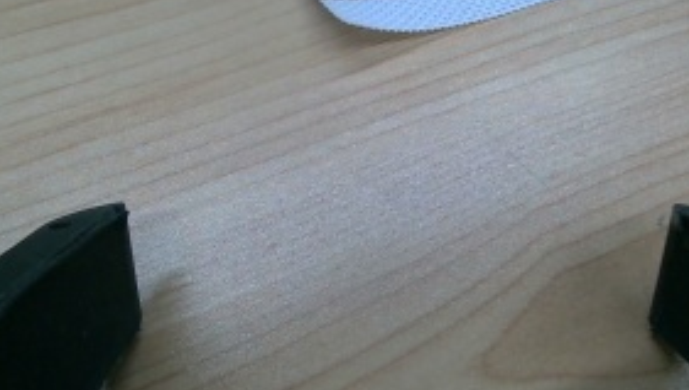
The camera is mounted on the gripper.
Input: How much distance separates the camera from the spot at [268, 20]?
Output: Approximately 0.129 metres.
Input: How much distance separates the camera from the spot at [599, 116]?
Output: Approximately 0.118 metres.
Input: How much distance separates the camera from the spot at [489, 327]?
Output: Approximately 0.098 metres.
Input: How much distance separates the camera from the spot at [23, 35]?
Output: Approximately 0.126 metres.
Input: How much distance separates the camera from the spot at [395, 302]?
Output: Approximately 0.099 metres.
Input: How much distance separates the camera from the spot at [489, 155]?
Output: Approximately 0.113 metres.
